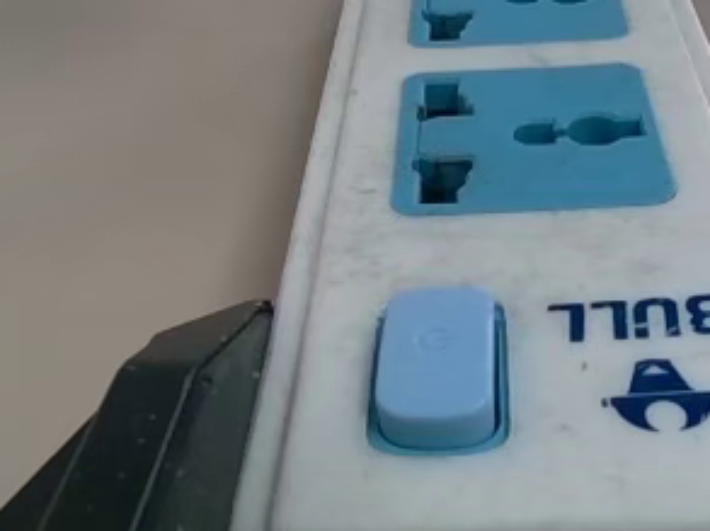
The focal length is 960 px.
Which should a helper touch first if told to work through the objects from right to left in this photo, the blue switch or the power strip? the power strip
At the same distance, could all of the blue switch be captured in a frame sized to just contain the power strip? yes
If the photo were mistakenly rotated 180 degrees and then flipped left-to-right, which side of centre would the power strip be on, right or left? right
